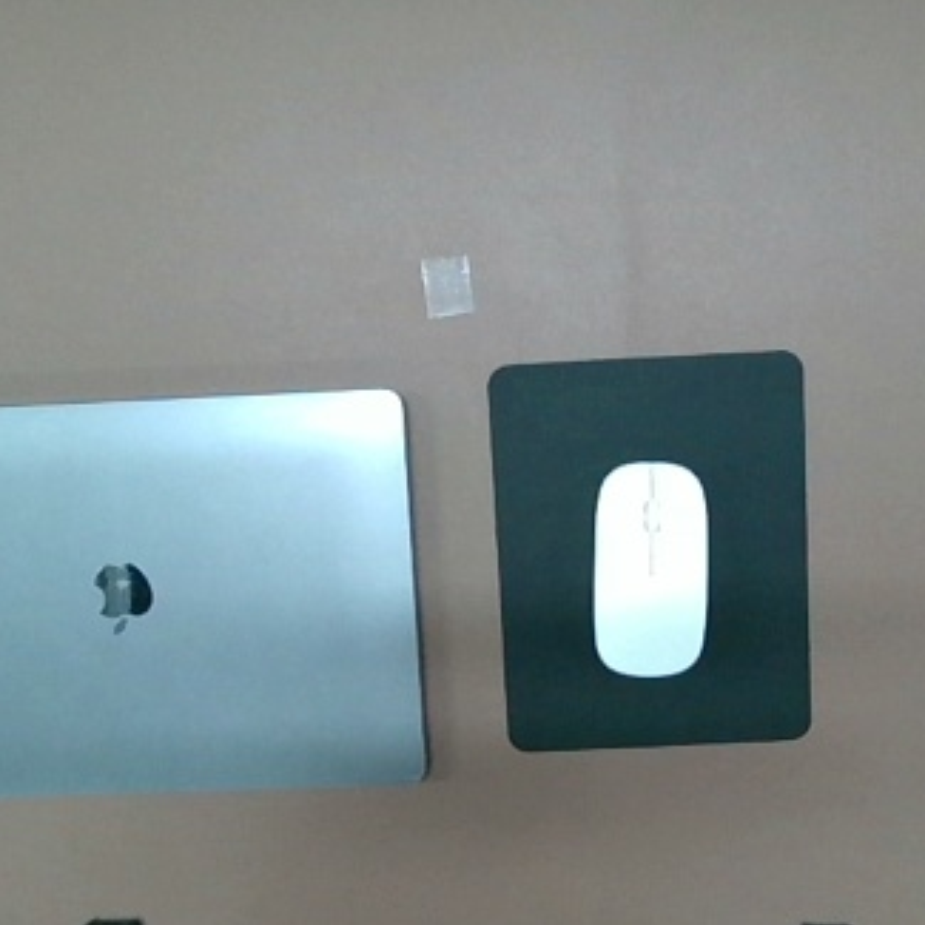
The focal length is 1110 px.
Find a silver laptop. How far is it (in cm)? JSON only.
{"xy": [115, 593], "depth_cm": 58.5}
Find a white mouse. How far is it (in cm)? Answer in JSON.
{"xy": [653, 505], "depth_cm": 57.9}
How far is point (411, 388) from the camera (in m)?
0.58
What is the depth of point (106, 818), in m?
0.61
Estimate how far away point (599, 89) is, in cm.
55.4
